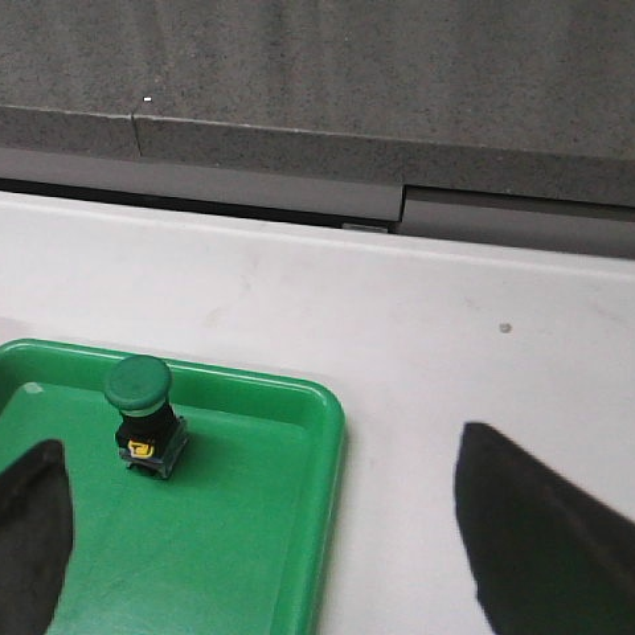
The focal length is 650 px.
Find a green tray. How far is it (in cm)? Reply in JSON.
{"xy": [211, 549], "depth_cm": 37.8}
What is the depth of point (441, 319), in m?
0.494
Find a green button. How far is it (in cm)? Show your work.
Location: (136, 386)
Endpoints: (105, 386), (169, 386)
Span in the image = 169 - 105 = 64 px
Real span ~ 3.6 cm
Depth = focal length * real span / span in the image = 650 * 3.6 / 64 = 36.6 cm
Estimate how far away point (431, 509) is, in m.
0.390
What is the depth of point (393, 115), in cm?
51.6
